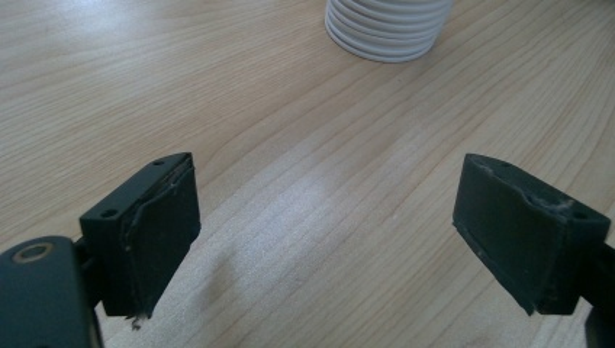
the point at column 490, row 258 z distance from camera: 8.4 cm.
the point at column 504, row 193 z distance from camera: 7.9 cm.
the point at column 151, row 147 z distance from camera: 14.5 cm.
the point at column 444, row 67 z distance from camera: 18.8 cm.
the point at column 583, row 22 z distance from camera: 22.4 cm.
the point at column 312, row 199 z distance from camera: 13.6 cm.
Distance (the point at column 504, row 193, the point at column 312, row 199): 7.5 cm.
